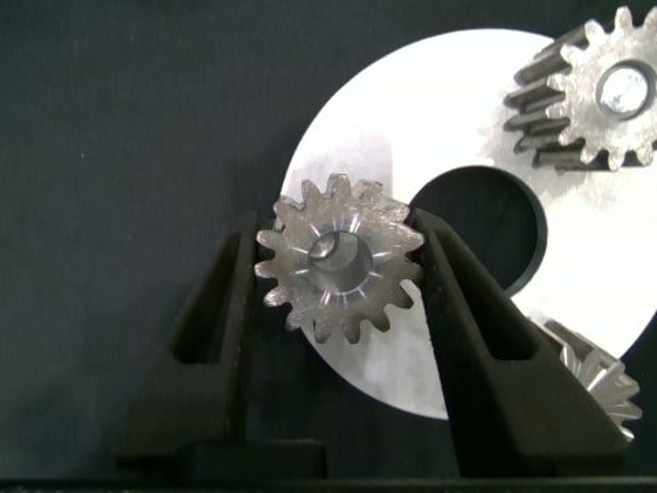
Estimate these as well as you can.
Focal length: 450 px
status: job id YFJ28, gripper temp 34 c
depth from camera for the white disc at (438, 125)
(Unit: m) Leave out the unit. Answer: 0.15
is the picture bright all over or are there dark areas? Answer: it's a mix, with a very bright patch on the right and a lot of dark areas around it.
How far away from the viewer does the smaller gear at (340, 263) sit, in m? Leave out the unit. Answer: 0.11
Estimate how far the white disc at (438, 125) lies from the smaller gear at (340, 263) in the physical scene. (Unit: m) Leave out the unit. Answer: 0.07
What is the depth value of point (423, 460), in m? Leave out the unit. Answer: 0.18
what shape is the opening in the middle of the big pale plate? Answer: it's a round hole.
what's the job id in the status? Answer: it's YFJ28
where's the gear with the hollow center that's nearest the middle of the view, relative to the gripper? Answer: it's between the two black gripper fingers.
